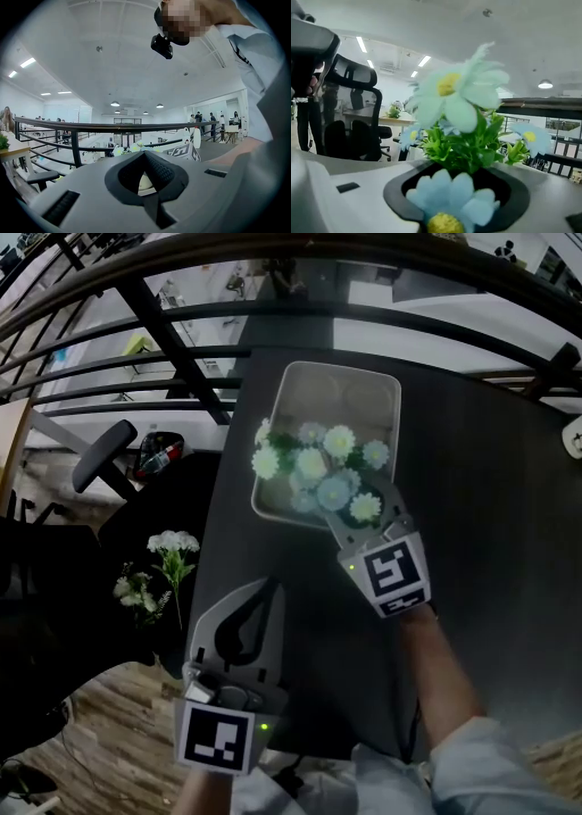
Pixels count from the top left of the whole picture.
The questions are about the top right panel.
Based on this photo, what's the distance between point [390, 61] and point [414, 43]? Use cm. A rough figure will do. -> 488cm or so.
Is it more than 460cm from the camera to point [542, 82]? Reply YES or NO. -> NO
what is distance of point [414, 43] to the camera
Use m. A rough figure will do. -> Somewhere near 1.90m.
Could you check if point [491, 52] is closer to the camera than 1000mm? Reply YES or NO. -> NO
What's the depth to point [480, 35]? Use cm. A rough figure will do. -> About 227cm from the camera.
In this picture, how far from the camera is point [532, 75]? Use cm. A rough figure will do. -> 331cm, roughly.
